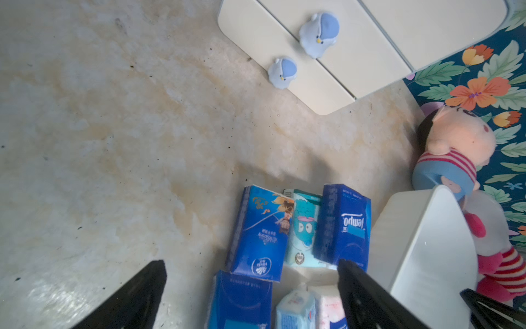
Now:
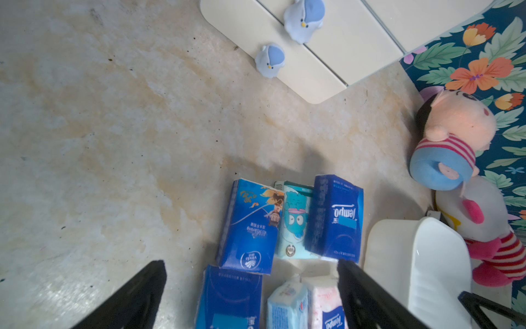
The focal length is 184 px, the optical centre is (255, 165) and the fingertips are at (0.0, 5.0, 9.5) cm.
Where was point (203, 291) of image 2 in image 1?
[214, 297]
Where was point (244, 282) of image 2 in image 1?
[254, 289]
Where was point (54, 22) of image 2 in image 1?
[81, 29]
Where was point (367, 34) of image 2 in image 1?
[378, 52]
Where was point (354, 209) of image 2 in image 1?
[362, 219]
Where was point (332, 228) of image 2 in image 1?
[342, 237]
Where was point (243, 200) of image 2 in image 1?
[255, 206]
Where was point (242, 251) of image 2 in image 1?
[253, 257]
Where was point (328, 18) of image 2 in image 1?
[342, 36]
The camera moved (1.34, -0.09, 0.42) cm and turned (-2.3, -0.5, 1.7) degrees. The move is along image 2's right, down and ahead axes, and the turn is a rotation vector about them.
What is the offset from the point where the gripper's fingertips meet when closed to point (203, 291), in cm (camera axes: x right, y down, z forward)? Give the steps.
In image 1: (214, 297)
Lens distortion: small
Corrected for the turn = (214, 297) rotated by (2.3, 0.5, -1.7) degrees = (220, 287)
Disparity in x = 220 - 203 = 17 px
Pixels from centre = 220 - 255 = -35 px
Depth = (focal length * move right - pixels from centre * move ahead) / disparity = (184 * 1.34 - (-35) * 0.42) / 17 = (246.56 - (-14.7)) / 17 = 261.26 / 17 = 15.4 cm
Right of the camera: about -4.3 cm
Down from the camera: about 9.9 cm
From the fingertips = (right, down, depth) - fingertips = (-4.3, 9.9, 15.4) - (0.0, 5.0, 9.5) = (-4.3, 4.9, 5.9) cm
Between the fingers? no
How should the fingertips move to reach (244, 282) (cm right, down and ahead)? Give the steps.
In image 1: (254, 289)
Lens distortion: small
Corrected for the turn = (254, 289) rotated by (2.3, 0.5, -1.7) degrees = (259, 278)
Disparity in x = 259 - 244 = 15 px
Pixels from centre = 259 - 255 = 4 px
Depth = (focal length * move right - pixels from centre * move ahead) / disparity = (184 * 1.34 - 4 * 0.42) / 15 = (246.56 - 1.68) / 15 = 244.88 / 15 = 16.3 cm
Right of the camera: about -1.0 cm
Down from the camera: about 9.7 cm
From the fingertips = (right, down, depth) - fingertips = (-1.0, 9.7, 16.3) - (0.0, 5.0, 9.5) = (-1.0, 4.7, 6.8) cm
Between the fingers? no
